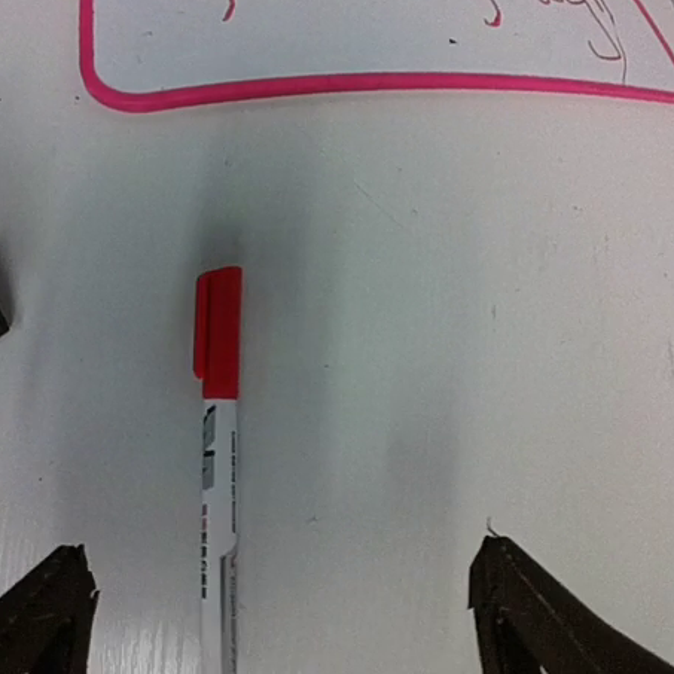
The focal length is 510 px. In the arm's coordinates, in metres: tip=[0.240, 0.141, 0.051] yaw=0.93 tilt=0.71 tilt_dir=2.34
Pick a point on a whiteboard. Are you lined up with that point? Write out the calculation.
Whiteboard: at (186, 33)
Spot straight below the gripper: (255, 527)
Error right in the image ≈ -0.029 m
Error up in the image ≈ 0.186 m
Image right, in the arm's axes = (cos(yaw), sin(yaw)) = (cos(0.93), sin(0.93)) = (0.598, 0.802)
Image up, in the arm's axes = (-sin(yaw), cos(yaw)) = (-0.802, 0.598)
Move = error right × image right + error up × image up = -0.029 × (0.598, 0.802) + 0.186 × (-0.802, 0.598) = (-0.167, 0.088) m
Goal = tip + move = (0.240, 0.141) + (-0.167, 0.088) = (0.073, 0.229) m
Distance to move = √((-0.167)² + 0.088²) = 0.189 m
Lined up (within 0.02 m)? 0.189 ≥ 0.02, so no
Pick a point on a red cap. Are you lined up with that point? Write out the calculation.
Red cap: at (220, 286)
Spot straight below the gripper: (255, 527)
Error right in the image ≈ -0.011 m
Error up in the image ≈ 0.075 m
Image right, in the arm's axes = (cos(yaw), sin(yaw)) = (cos(0.93), sin(0.93)) = (0.598, 0.802)
Image up, in the arm's axes = (-sin(yaw), cos(yaw)) = (-0.802, 0.598)
Move = error right × image right + error up × image up = -0.011 × (0.598, 0.802) + 0.075 × (-0.802, 0.598) = (-0.067, 0.036) m
Goal = tip + move = (0.240, 0.141) + (-0.067, 0.036) = (0.173, 0.177) m
Distance to move = √((-0.067)² + 0.036²) = 0.076 m
Lined up (within 0.02 m)? 0.076 ≥ 0.02, so no
